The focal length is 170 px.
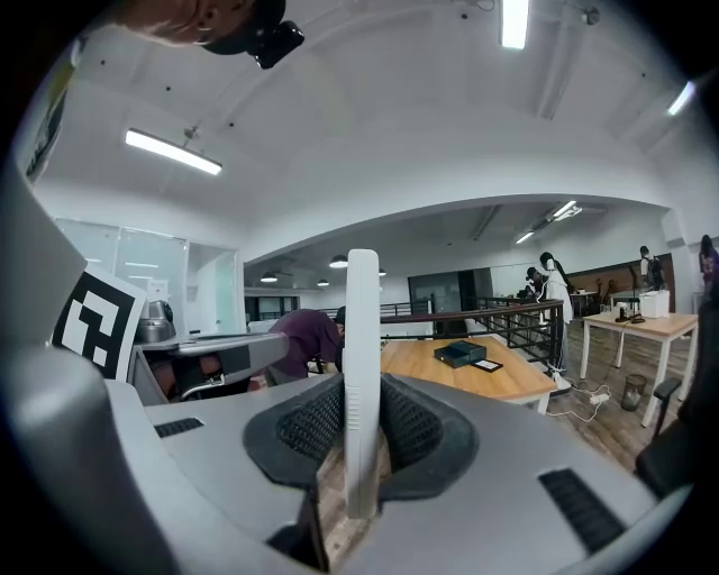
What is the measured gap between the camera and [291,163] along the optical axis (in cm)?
260.8

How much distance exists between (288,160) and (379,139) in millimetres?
1677

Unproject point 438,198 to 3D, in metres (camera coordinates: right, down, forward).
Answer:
(0.871, -1.035, 1.725)

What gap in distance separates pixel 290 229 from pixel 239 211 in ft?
5.507

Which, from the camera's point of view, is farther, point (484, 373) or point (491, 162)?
point (491, 162)

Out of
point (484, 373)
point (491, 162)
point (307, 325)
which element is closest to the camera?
point (484, 373)

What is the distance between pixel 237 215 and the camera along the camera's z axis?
2995 mm

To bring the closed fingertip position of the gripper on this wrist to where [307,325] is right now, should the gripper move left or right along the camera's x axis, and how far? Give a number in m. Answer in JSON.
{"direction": "left", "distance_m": 0.410}

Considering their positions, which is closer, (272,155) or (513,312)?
(513,312)

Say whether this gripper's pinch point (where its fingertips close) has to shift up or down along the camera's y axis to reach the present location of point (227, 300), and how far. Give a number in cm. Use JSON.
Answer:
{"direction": "down", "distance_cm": 20.3}

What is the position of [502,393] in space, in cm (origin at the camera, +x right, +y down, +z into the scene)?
(65.3, 49.4, 58.2)

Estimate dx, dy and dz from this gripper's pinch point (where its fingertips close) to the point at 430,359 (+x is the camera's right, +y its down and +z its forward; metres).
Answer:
(0.506, 0.475, 1.039)

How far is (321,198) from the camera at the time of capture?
238.1 centimetres

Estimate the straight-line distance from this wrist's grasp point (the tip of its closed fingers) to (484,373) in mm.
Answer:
1100

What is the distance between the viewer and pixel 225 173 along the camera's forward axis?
2.315 metres

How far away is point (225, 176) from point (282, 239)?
1.836 m

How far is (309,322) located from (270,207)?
9.279ft

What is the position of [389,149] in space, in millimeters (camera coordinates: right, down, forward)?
(369, -1936, 1976)

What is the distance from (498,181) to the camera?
4.756 feet

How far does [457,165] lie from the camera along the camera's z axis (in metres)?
1.635

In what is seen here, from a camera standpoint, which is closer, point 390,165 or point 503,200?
point 503,200

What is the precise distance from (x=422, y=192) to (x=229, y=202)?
12.135 ft

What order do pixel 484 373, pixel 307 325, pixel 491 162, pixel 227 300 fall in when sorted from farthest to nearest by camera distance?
pixel 227 300 → pixel 491 162 → pixel 307 325 → pixel 484 373

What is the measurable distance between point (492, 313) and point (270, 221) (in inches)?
148.39

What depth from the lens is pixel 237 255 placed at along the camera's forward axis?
9.712 ft

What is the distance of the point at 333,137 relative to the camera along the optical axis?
2233 mm

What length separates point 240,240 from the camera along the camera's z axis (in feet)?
10.019
